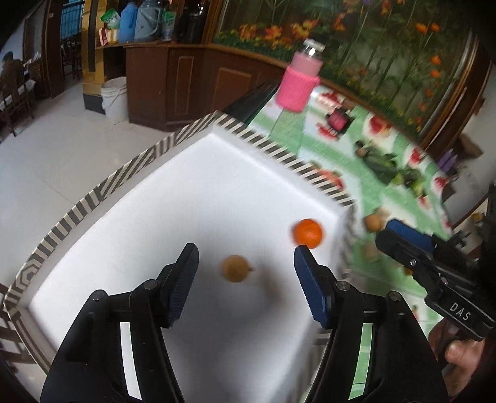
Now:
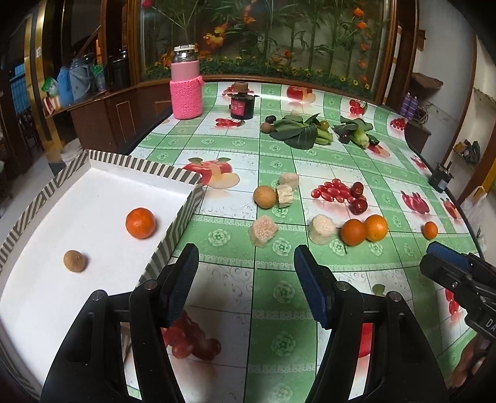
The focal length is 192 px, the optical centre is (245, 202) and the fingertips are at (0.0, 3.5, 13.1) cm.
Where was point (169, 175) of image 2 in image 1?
[318, 184]
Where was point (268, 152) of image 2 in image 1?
[365, 179]
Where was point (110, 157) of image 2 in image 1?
[248, 134]
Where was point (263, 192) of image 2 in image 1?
[375, 221]
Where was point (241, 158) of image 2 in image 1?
[348, 177]
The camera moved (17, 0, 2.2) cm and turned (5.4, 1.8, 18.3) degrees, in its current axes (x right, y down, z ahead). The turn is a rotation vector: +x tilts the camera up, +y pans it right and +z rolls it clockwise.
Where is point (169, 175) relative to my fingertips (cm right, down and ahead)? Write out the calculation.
In image 1: (318, 184)
Lens distortion: small
With the camera's turn undone = (318, 184) rotated by (-5.4, -1.8, -18.3) degrees = (304, 181)
Disparity in x = 304 - 169 = 135 px
Pixels from centre = 304 - 245 = 59 px
Depth = (focal length × move right - pixels from centre × move ahead) / disparity = (192 × 17 - 59 × 2.2) / 135 = (3264 - 129.8) / 135 = 3134.2 / 135 = 23.2 cm
Right of the camera ≈ -9.9 cm
Down from the camera ≈ -3.5 cm
From the fingertips = (right, down, depth) - fingertips = (-9.9, -3.5, 23.2) - (0.0, 3.5, 13.1) = (-9.9, -7.0, 10.1) cm
Would the fingertips close on that exact spot? no
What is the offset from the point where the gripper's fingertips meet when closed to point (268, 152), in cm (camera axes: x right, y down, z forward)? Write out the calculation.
In image 1: (365, 179)
Lens distortion: too large to triangulate
Estimated depth ≈ 32.7 cm
Right of the camera ≈ 4.0 cm
Down from the camera ≈ -8.8 cm
From the fingertips = (right, down, depth) - fingertips = (4.0, -8.8, 32.7) - (0.0, 3.5, 13.1) = (4.0, -12.3, 19.6) cm
Would the fingertips close on that exact spot? no
